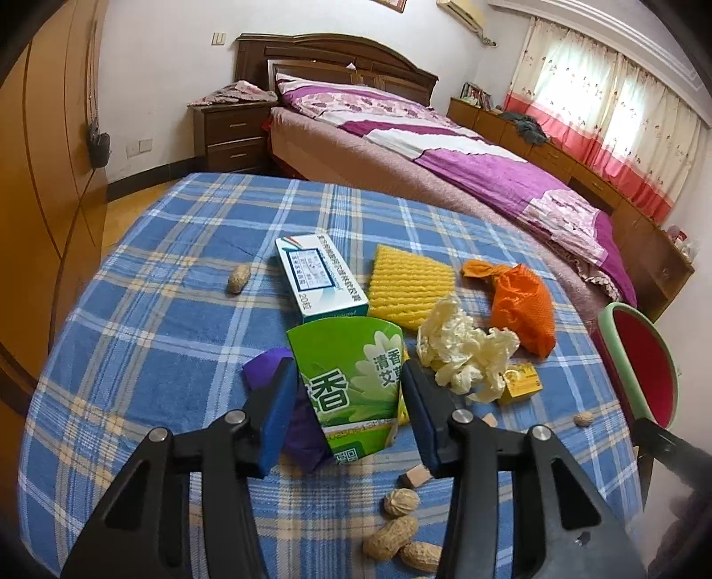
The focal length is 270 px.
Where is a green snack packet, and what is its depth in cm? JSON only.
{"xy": [349, 360], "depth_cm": 11.5}
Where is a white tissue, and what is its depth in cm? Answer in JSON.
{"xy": [466, 356], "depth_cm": 16.2}
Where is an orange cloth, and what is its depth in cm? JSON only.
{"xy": [523, 308], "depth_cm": 19.6}
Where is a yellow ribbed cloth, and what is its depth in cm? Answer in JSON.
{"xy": [406, 286], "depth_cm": 21.6}
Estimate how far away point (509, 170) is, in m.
1.123
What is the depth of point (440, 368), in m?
0.168
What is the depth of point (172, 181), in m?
1.419
